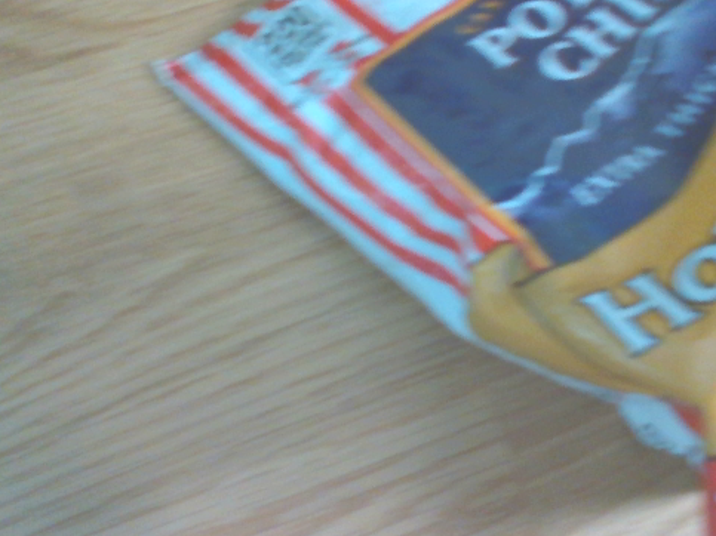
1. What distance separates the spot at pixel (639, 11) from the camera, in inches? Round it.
8 in
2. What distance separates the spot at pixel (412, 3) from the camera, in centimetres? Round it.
21 cm
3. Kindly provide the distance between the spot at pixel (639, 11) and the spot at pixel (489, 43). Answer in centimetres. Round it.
3 cm
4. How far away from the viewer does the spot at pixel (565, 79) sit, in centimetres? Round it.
20 cm
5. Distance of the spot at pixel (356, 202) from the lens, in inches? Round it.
8 in
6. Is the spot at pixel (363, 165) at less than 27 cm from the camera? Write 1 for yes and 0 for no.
1
